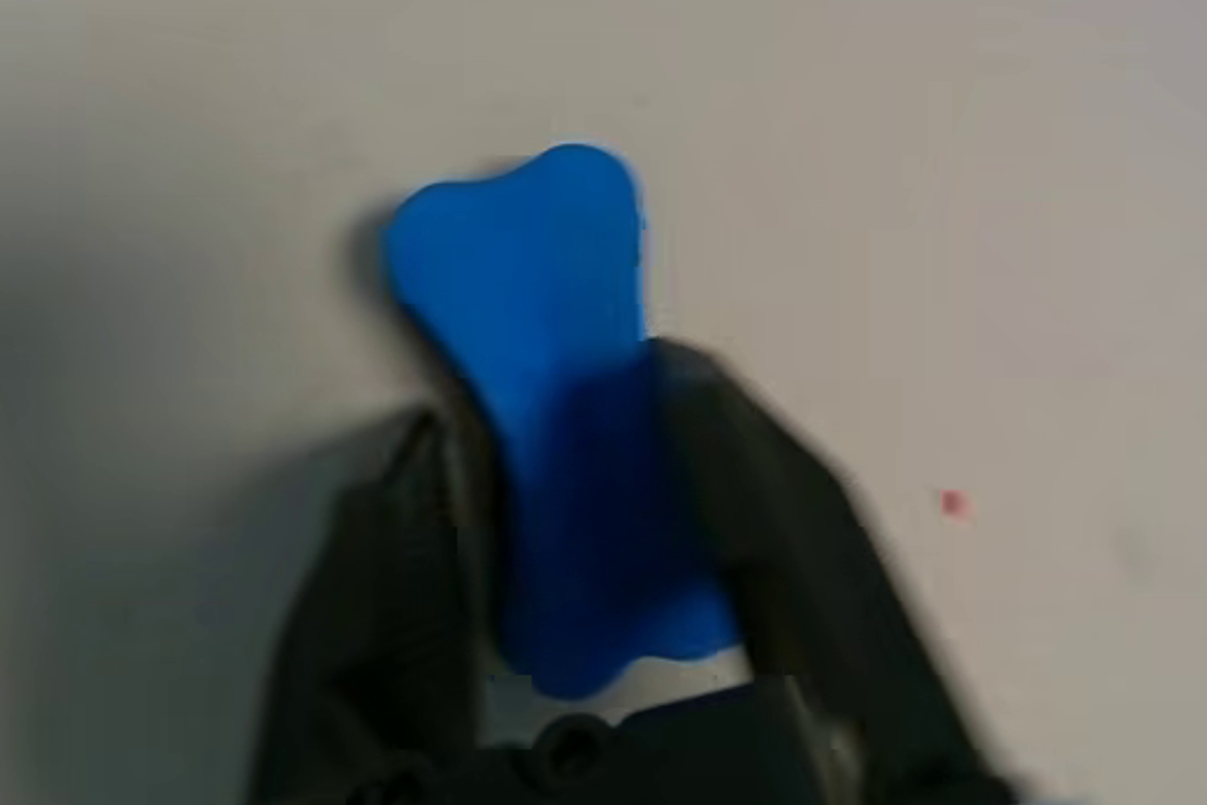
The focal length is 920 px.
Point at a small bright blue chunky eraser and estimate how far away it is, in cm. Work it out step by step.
Position in the image: (569, 414)
Endpoints: (494, 177), (646, 655)
Apparent span = sqrt((646 - 494)^2 + (655 - 177)^2) = 502 px
True span ≈ 7.1 cm
Distance = focal length * true span / apparent span = 920 * 7.1 / 502 = 13.0 cm
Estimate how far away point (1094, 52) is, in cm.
16.7
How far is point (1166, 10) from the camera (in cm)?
16.8
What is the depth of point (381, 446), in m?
0.152
